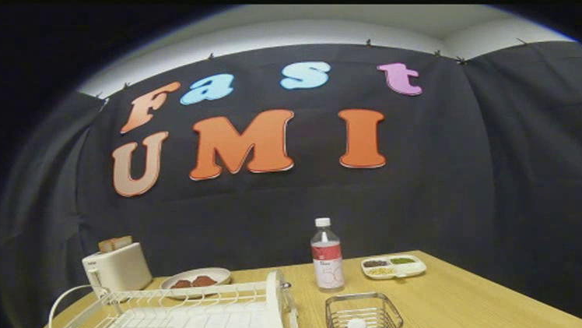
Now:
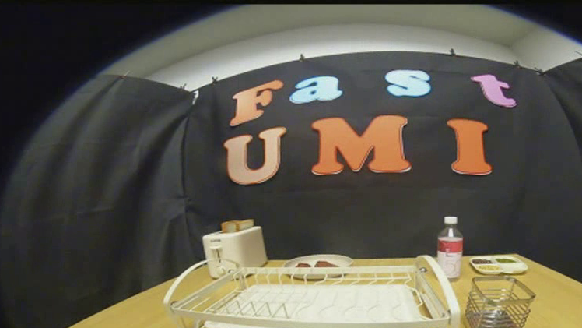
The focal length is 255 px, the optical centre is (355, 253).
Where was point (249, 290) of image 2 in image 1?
[124, 316]
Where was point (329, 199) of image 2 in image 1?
[211, 205]
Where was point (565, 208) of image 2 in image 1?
[473, 199]
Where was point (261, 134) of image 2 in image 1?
[144, 140]
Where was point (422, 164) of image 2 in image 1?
[307, 160]
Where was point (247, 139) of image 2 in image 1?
[132, 146]
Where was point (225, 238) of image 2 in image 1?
[100, 260]
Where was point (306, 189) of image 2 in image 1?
[188, 197]
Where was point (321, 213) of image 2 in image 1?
[201, 222]
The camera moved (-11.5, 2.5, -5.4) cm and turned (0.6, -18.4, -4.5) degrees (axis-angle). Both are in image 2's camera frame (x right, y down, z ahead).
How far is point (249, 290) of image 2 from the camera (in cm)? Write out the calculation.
Same point in image 1: (124, 316)
Lens distortion: too large to triangulate
Depth by eye ~ 57.8 cm
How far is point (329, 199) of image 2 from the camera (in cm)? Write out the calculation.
Same point in image 1: (211, 205)
Lens distortion: too large to triangulate
Depth by eye ~ 86.2 cm
